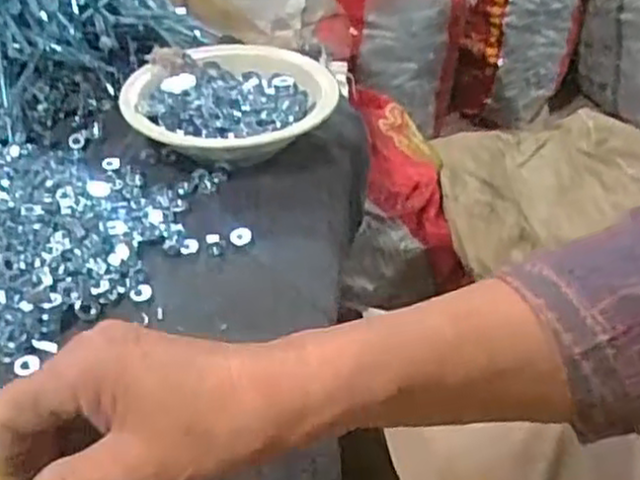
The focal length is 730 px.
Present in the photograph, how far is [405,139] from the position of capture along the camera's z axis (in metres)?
0.889

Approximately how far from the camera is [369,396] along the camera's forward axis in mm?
287

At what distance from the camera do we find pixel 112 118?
2.068ft

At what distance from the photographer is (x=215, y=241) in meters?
0.483

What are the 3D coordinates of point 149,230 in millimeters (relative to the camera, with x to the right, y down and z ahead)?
(-117, -6, 493)

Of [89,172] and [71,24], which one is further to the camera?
[71,24]

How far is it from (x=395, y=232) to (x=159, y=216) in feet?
1.166

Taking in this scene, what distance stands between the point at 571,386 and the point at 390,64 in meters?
0.918

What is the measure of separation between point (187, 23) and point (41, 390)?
1.683ft

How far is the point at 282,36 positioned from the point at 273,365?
1.920 feet

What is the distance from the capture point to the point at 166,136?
1.757 feet

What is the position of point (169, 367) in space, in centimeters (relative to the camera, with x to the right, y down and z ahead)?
(-5.6, 4.8, 27.2)

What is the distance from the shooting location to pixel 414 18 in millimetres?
1146

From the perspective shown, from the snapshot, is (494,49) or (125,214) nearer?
(125,214)

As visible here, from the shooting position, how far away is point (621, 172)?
0.796m

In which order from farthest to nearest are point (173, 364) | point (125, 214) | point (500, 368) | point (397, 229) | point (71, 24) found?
point (397, 229) → point (71, 24) → point (125, 214) → point (500, 368) → point (173, 364)

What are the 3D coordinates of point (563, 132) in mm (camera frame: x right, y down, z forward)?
(291, -130, 914)

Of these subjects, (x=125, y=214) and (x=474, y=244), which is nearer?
(x=125, y=214)

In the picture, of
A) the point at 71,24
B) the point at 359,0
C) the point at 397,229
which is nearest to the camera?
the point at 71,24

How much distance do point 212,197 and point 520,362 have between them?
289 mm

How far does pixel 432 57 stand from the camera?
48.35 inches

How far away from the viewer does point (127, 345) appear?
27.6 centimetres
